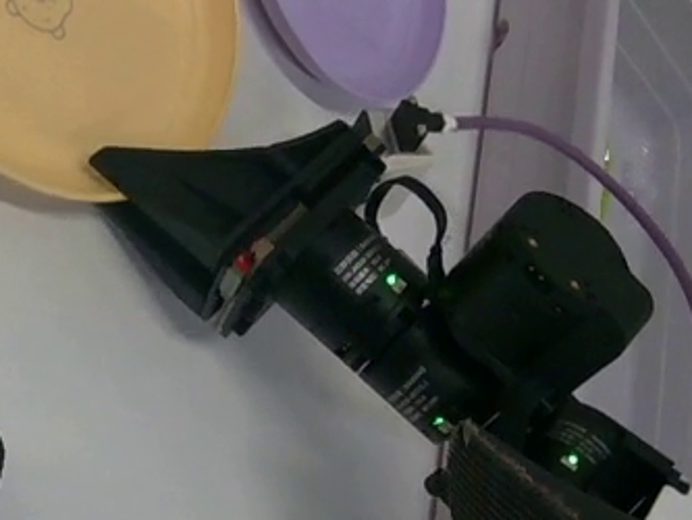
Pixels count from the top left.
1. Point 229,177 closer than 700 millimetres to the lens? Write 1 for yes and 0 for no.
1
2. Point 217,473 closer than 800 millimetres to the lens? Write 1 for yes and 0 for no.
1
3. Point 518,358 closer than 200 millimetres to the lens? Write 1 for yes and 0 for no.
0
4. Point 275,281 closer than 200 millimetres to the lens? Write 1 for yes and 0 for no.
0
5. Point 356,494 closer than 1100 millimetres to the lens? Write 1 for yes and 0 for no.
1
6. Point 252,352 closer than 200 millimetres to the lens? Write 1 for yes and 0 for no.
0
